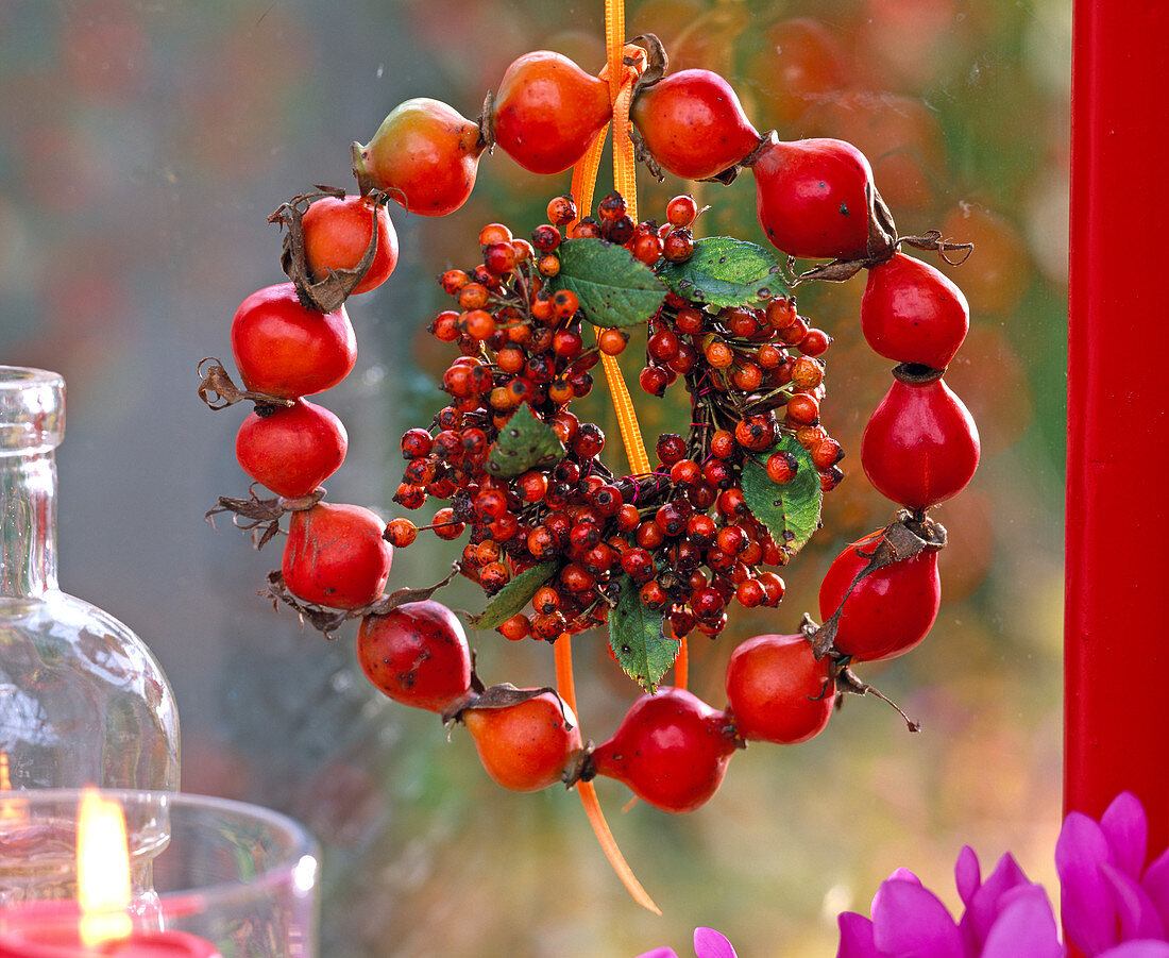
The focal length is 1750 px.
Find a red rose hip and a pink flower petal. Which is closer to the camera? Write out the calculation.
Red rose hip: pixel (920, 441), depth ≈ 34.5 cm
Pink flower petal: pixel (989, 902), depth ≈ 29.8 cm
Comparison: 29.8 < 34.5
Closer: pink flower petal
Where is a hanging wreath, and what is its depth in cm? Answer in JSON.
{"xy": [558, 465], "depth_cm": 33.5}
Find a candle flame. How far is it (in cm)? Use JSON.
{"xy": [102, 871], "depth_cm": 27.0}
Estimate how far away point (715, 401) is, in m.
0.35
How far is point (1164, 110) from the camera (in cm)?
33.9
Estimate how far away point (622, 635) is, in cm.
34.4
